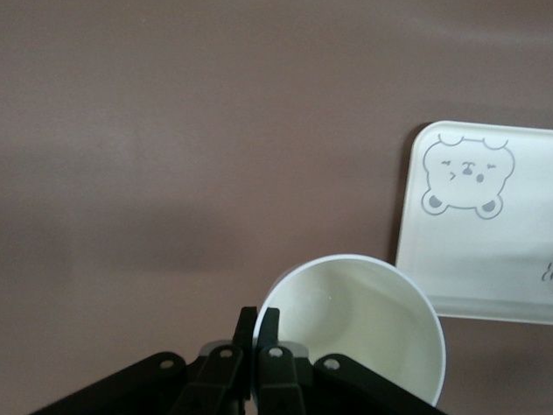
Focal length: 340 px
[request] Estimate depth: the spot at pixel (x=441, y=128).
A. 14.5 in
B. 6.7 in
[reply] A.
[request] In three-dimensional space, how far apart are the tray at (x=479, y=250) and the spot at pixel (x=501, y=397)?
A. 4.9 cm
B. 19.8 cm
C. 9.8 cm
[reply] B.
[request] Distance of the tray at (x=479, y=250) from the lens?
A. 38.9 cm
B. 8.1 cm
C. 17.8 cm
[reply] A.
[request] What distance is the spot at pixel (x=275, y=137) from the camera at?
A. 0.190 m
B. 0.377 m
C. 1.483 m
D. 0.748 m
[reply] B.
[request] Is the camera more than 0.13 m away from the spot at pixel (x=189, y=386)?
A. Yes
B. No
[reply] B.
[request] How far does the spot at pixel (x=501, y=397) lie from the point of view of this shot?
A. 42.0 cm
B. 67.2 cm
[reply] A.
